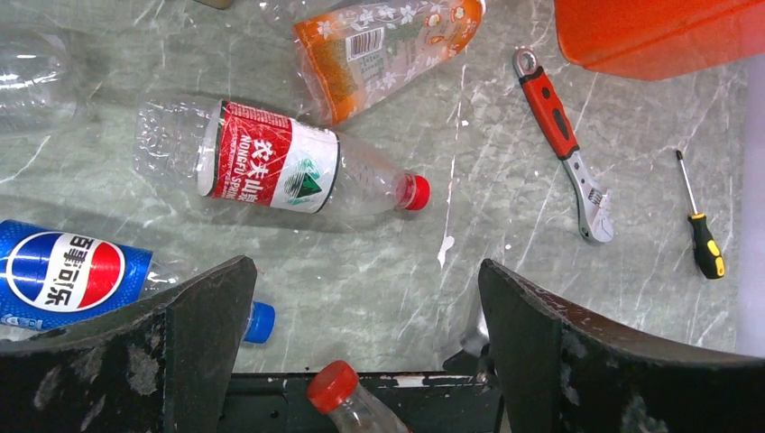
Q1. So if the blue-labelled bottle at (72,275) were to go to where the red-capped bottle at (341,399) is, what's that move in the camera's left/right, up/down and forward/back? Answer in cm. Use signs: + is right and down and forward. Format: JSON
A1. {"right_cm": 14.5, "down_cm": 10.7, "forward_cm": 8.0}

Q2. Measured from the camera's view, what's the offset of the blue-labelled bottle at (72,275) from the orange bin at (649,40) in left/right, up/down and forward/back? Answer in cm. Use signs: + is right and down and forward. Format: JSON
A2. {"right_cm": -45.9, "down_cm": 22.1, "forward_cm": -18.7}

